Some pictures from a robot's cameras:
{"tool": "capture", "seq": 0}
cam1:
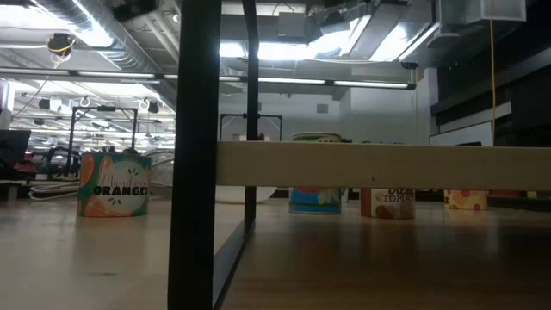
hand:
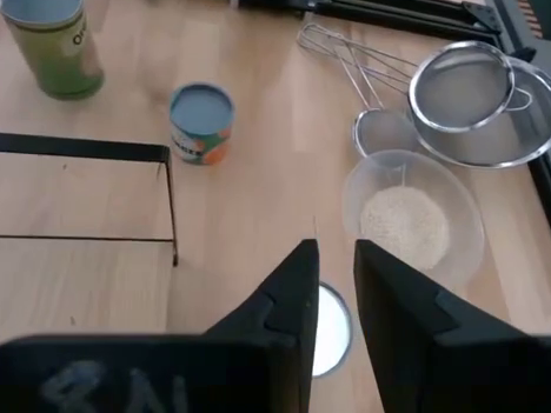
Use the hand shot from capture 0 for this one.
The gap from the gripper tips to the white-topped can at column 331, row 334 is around 17.3cm.
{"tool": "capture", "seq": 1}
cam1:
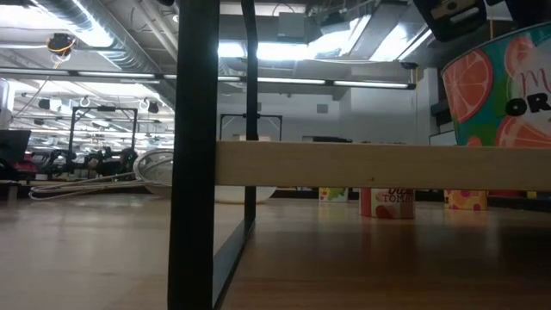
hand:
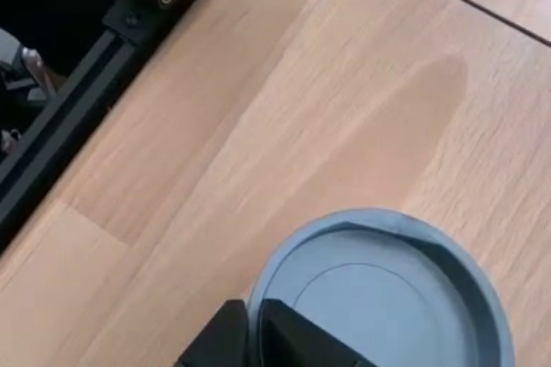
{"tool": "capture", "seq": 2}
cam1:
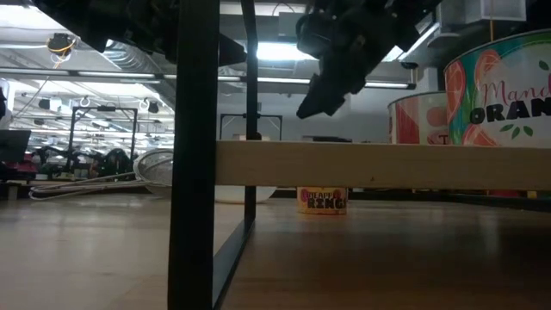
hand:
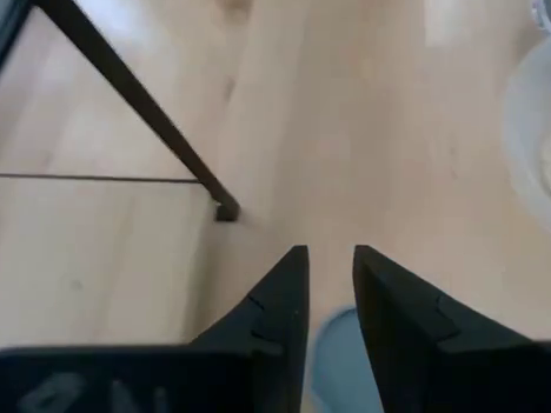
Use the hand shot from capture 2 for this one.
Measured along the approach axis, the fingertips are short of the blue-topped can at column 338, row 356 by 7.1cm.
